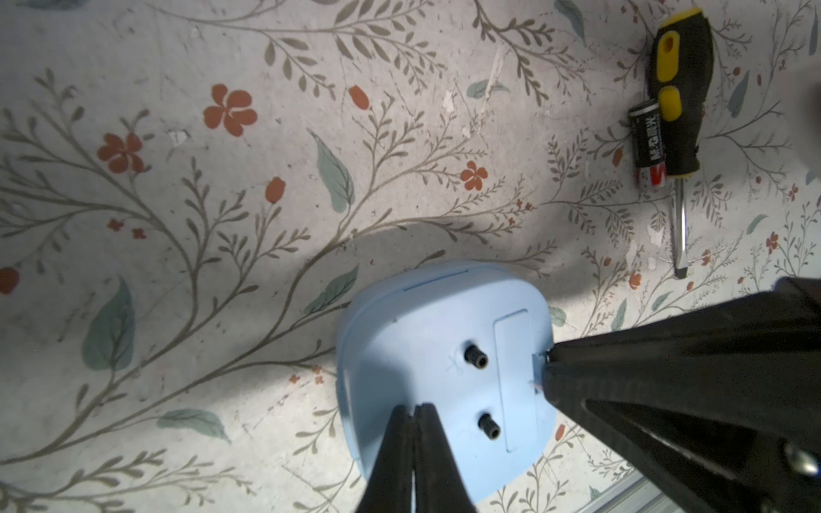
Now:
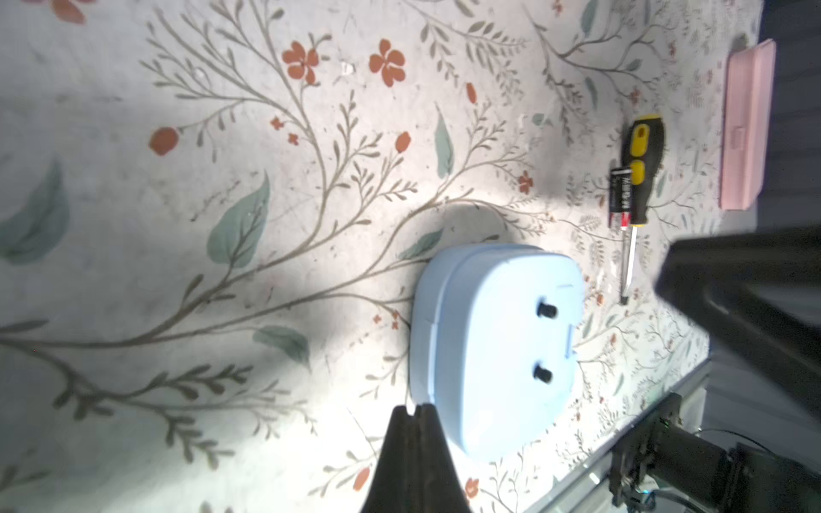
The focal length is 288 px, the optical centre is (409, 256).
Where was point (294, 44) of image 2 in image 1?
[107, 137]
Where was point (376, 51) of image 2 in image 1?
[210, 103]
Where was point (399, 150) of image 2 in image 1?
[273, 201]
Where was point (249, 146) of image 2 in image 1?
[93, 257]
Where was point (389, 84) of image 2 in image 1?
[237, 132]
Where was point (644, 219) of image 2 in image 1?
[695, 165]
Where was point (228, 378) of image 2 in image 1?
[143, 463]
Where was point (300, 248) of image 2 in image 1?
[181, 334]
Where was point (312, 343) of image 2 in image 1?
[224, 416]
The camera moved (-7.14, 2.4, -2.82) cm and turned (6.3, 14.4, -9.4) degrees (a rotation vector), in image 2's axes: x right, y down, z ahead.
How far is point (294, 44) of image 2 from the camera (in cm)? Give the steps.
In image 1: (107, 137)
Lens distortion: small, but non-square pixels can throw off triangulation
Depth by eye ≈ 9.8 cm
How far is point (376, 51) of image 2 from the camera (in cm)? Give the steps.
In image 1: (210, 103)
Lens distortion: small, but non-square pixels can throw off triangulation
Depth by eye ≈ 11.5 cm
